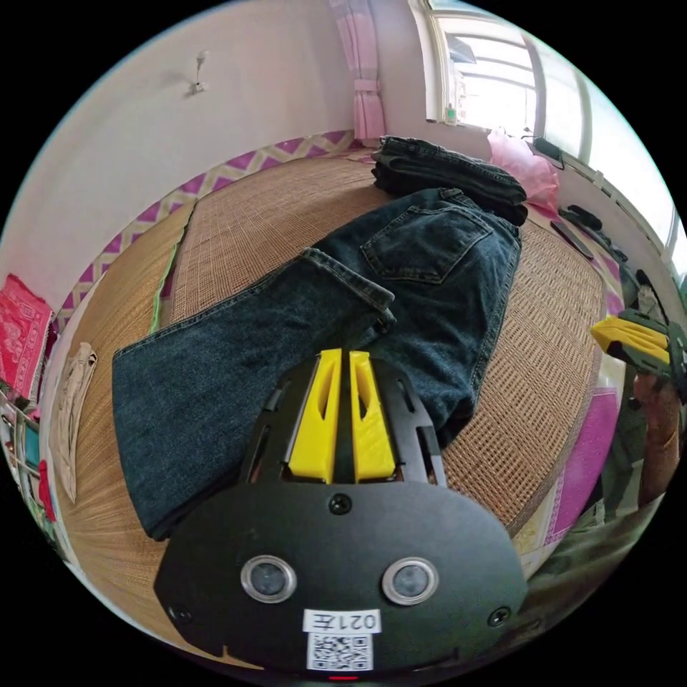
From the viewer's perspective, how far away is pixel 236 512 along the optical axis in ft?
0.141

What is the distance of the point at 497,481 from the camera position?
14.6 centimetres

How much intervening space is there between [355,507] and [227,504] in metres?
0.039

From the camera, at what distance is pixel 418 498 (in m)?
0.048

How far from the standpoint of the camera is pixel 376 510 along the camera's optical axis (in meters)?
0.046

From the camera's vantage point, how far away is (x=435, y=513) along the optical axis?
0.043m

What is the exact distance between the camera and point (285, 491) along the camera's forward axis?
0.167 feet

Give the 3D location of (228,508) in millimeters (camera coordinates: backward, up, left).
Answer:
(-44, -48, 35)

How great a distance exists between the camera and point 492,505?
135 millimetres

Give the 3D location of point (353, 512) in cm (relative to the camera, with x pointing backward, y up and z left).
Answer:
(-4.6, -4.6, -0.2)

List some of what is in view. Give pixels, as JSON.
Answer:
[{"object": "hem", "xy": [351, 283]}, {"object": "woven mat", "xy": [544, 358]}, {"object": "blue jeans", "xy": [286, 336]}, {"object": "beige garment", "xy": [71, 401]}]

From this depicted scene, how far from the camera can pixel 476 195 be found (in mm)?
391
